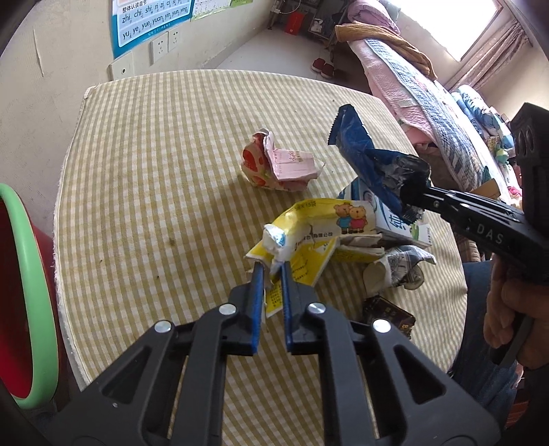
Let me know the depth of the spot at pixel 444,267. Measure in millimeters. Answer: 235 mm
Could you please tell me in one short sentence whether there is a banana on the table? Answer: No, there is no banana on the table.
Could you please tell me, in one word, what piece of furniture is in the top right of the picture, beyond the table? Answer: Bed
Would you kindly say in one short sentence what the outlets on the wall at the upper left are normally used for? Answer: They are used to supply electricity to plugged-in devices.
